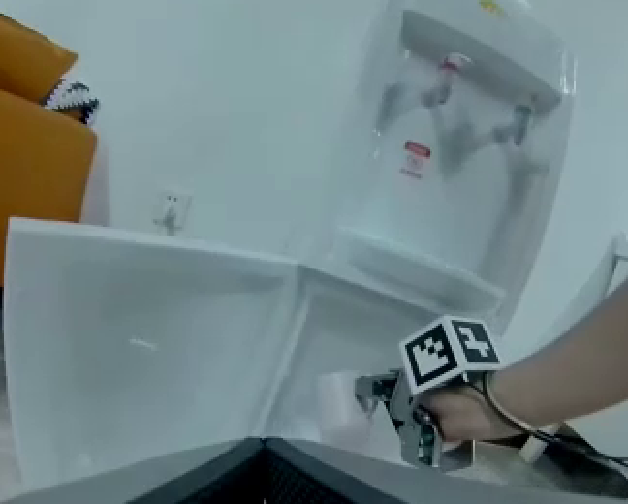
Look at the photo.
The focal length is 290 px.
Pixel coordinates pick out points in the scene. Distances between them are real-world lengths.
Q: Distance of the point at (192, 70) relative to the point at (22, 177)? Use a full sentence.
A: The direct distance between the point at (22, 177) and the point at (192, 70) works out to 18.2 inches.
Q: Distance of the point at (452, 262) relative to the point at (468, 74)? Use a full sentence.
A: A straight line from the point at (468, 74) to the point at (452, 262) would be 9.6 inches long.
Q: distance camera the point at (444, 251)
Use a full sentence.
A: The point at (444, 251) has a depth from the camera of 14.8 inches.
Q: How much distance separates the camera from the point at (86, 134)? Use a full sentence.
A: The range from the camera to the point at (86, 134) is 23.3 inches.
